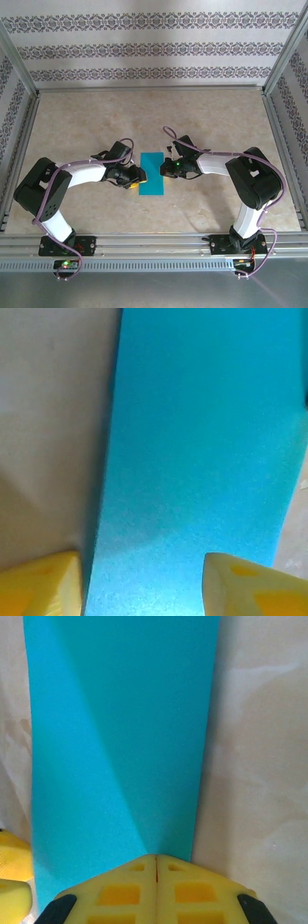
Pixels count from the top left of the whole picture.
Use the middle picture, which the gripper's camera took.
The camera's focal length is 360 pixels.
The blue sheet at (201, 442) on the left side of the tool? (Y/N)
N

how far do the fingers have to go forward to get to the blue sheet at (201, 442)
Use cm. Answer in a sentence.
Moving straight along its axis, the tool tip reaches the level of the blue sheet at (201, 442) after 2.3 cm.

